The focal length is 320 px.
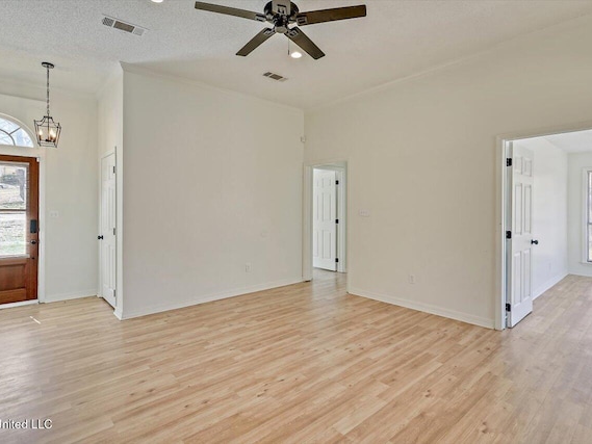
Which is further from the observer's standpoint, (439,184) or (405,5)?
(439,184)

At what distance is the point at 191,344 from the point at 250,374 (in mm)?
917

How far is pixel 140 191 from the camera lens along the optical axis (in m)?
4.26

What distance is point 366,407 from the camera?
90.9 inches

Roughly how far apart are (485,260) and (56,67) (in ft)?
19.3

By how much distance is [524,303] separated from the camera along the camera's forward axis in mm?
4149

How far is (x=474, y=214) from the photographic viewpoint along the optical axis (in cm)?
390

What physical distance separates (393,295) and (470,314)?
1.06 meters

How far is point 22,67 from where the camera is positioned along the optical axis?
4.19 m

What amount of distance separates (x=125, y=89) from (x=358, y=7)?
3162mm

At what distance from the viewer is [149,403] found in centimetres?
235

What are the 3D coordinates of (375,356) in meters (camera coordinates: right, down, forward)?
(0.76, 1.28, 3.09)

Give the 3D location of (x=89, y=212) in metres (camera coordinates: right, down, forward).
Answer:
(-3.34, -0.15, 5.24)

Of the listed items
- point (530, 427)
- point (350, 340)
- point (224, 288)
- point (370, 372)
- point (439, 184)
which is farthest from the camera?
point (224, 288)

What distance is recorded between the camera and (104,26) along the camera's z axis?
10.5 feet

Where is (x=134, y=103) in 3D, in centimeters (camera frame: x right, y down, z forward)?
(-208, -153, 416)

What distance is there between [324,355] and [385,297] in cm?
202

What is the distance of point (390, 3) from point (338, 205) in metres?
4.61

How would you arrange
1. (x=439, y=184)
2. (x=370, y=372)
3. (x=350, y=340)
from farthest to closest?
(x=439, y=184) > (x=350, y=340) > (x=370, y=372)

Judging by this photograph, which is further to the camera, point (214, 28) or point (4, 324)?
point (4, 324)

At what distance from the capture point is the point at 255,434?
2037 mm

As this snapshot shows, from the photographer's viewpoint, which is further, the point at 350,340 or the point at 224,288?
the point at 224,288

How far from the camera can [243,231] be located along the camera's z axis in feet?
17.5
